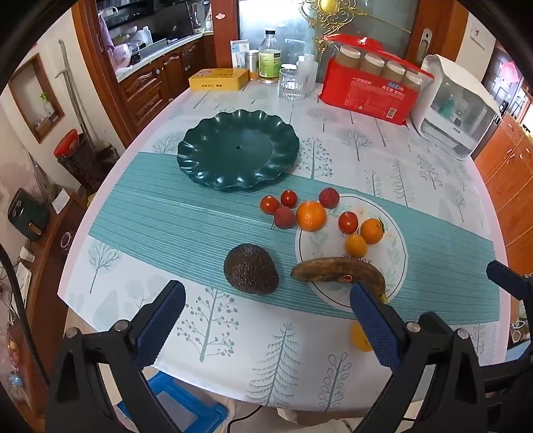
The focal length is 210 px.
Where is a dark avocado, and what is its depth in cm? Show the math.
Position in the image: (250, 271)
Edge pixels: (224, 267), (276, 270)
Apparent size = sqrt((276 - 224)**2 + (270 - 267)**2) = 52 px
Physical size ~ 6.3 cm
Distance = focal length * physical size / apparent size = 210 * 6.3 / 52 = 25.4 cm
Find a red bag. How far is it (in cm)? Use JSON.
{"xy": [352, 89], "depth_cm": 43.0}
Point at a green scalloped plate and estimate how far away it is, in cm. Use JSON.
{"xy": [241, 148], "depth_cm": 39.1}
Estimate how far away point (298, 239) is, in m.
0.308
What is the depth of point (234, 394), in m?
0.200
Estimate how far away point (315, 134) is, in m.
0.430
